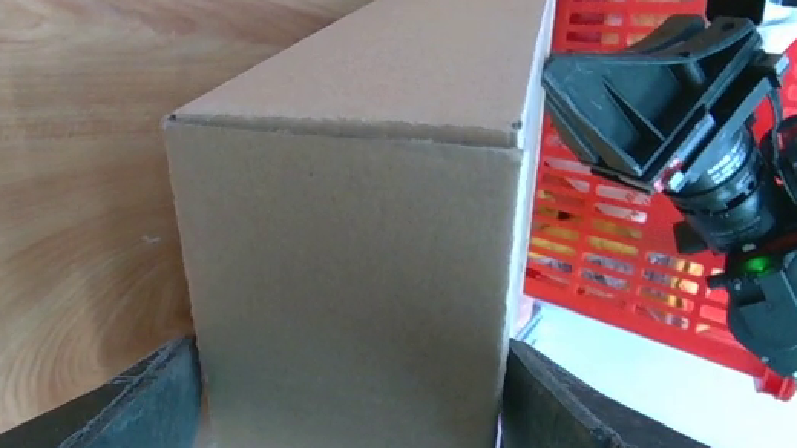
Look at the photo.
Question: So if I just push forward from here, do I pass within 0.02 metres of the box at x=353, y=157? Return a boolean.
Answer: false

